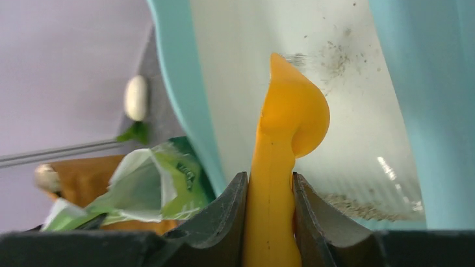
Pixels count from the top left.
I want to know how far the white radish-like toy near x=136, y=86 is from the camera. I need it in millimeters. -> From the viewpoint of this photo, the white radish-like toy near x=136, y=86 is 740 mm away.
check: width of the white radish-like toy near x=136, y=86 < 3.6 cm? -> no
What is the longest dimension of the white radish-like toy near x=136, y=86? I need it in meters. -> The longest measurement of the white radish-like toy near x=136, y=86 is around 0.124 m.
